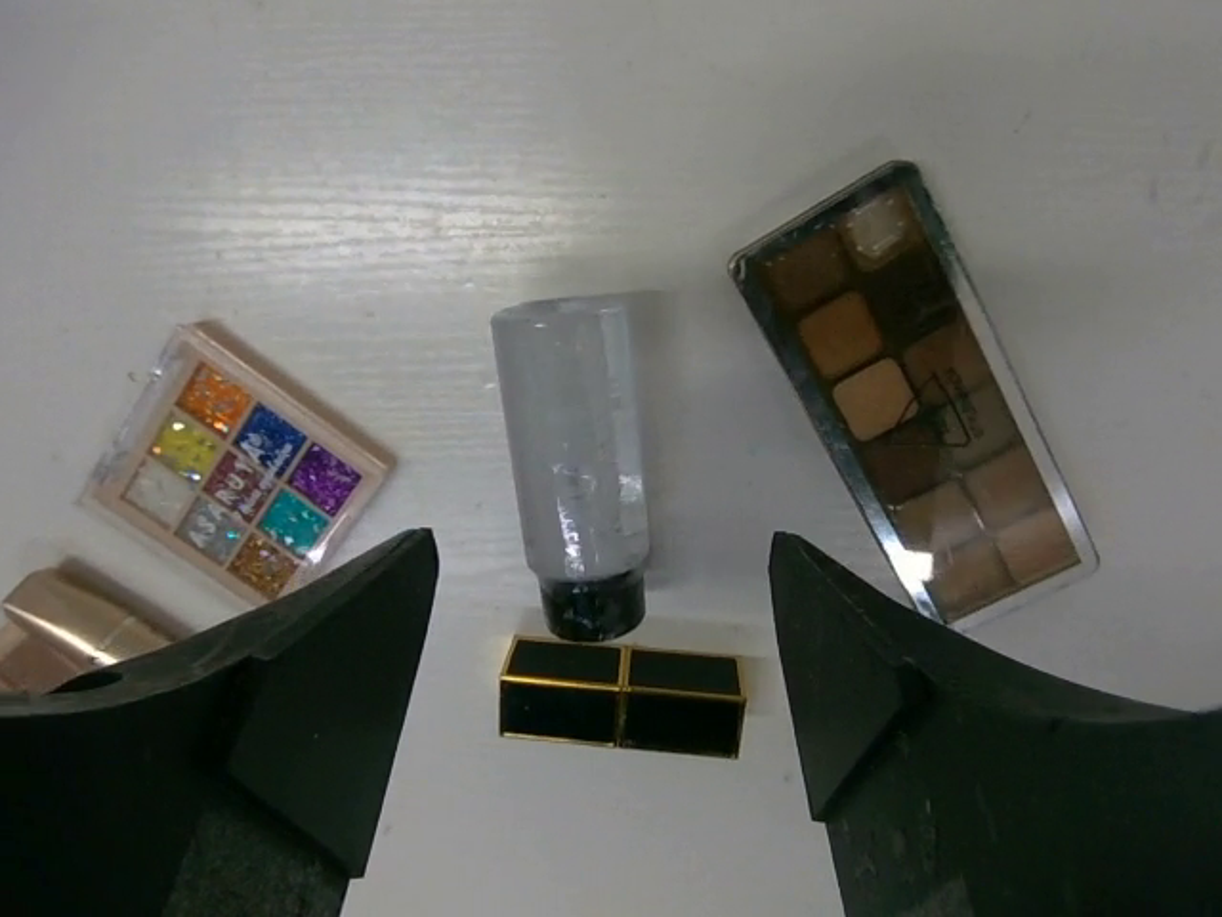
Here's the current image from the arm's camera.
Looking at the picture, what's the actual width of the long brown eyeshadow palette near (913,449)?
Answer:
5.4 cm
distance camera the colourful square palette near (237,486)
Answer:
23.2 cm
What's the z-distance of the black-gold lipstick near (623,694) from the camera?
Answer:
22.7 cm
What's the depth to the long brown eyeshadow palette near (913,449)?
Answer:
21.3 cm
